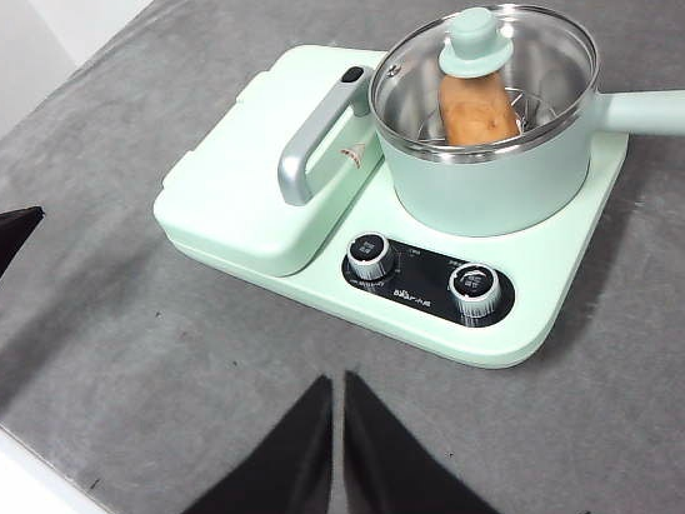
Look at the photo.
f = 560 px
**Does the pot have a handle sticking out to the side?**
Yes, it does.

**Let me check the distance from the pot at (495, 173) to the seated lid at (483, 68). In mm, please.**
71 millimetres

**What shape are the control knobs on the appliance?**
The knobs are round, like short cylinders.

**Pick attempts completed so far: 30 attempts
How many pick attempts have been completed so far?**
30 attempts have been completed so far.

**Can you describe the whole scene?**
A pale green countertop cooking appliance sits on a dark grey surface, with a closed, handled lid on one side and a pot on the other. An orange-brown item is inside the pot, and two knobs are set in a black panel at the front. Dark gripper parts show at the edges of the picture.

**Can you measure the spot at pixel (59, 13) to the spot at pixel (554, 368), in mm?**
1475 millimetres

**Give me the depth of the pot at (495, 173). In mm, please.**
370 millimetres

